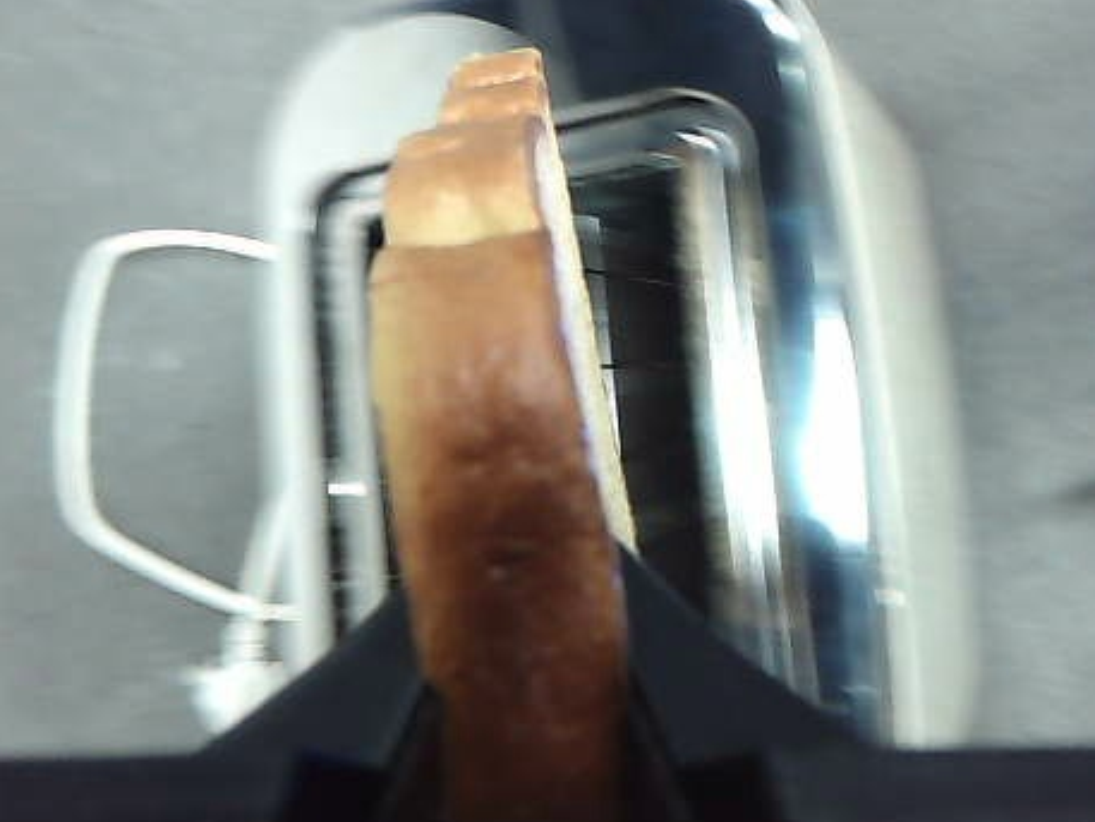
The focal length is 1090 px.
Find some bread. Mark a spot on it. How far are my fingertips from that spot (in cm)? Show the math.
Where the fingertips would meet: at (539, 583), depth ~ 12.3 cm
Bread: at (504, 478), depth ~ 8.7 cm
Ahead = object depth - fingertip depth = 8.7 - 12.3 = -3.6 cm
Right of the fingertips ~ -0.3 cm
Down from the fingertips ~ -1.7 cm
Distance = sqrt(ahead**2 + right**2 + down**2) = sqrt((-3.6)**2 + (-0.3)**2 + (-1.7)**2) = 4.0 cm
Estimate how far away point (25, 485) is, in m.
0.60
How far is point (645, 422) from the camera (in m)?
0.26
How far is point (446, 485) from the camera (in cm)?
8.7
